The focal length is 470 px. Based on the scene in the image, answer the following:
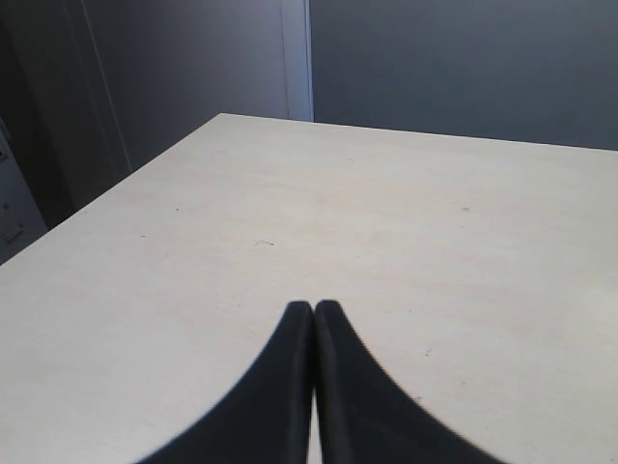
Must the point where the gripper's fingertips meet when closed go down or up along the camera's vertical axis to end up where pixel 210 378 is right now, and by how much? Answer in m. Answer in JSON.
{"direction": "down", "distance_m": 0.087}

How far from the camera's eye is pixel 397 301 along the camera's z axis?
0.400 metres

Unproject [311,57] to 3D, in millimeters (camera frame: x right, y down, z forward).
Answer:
(9, -326, 1015)

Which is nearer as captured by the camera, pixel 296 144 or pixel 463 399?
pixel 463 399

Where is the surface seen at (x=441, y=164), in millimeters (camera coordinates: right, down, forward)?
(172, -59, 610)

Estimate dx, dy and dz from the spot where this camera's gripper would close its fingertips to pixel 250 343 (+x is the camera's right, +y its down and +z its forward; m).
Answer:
(-0.045, 0.070, 0.245)

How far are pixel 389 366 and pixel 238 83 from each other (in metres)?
0.942

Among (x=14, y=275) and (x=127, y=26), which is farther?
(x=127, y=26)

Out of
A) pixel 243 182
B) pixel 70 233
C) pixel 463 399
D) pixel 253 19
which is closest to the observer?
pixel 463 399

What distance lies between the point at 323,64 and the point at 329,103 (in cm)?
9.1

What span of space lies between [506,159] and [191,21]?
2.712 feet

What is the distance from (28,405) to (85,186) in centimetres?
144.5

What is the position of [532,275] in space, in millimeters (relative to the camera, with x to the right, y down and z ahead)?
(198, 57, 421)

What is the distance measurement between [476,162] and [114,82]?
1.109 meters

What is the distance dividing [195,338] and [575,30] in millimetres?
836

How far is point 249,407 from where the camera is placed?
7.2 cm

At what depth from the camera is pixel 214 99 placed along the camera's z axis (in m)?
1.214

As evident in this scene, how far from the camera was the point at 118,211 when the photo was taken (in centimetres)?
54.4

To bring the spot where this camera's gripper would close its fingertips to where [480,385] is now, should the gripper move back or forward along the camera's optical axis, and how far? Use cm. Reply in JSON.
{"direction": "forward", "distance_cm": 20.8}

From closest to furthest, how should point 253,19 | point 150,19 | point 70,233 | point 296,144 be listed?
point 70,233 < point 296,144 < point 253,19 < point 150,19

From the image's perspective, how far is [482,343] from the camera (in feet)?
1.175

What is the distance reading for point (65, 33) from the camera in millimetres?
1302

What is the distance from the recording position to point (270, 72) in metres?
1.095

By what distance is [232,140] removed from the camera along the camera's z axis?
70.7cm

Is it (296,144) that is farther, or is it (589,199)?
(296,144)

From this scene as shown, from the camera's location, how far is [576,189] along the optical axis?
54.6 cm

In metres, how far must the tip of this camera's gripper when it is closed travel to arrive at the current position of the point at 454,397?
0.240
